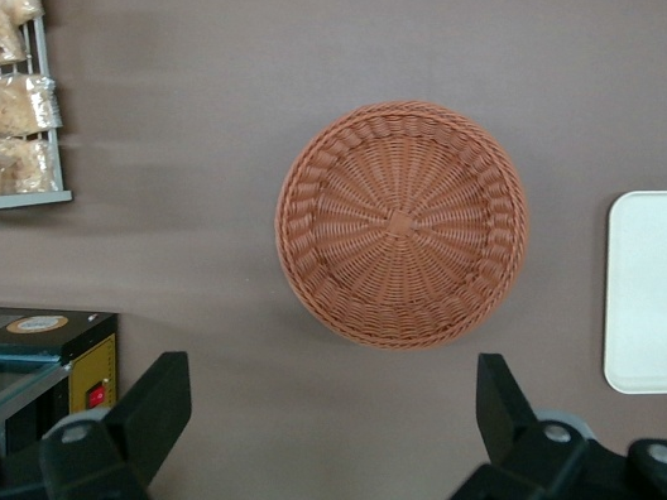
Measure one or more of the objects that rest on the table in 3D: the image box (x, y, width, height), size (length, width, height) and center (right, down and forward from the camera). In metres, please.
round wicker basket: [275, 101, 253, 249], [0.283, 0.283, 0.058], [0.082, -0.029, 0.592] m

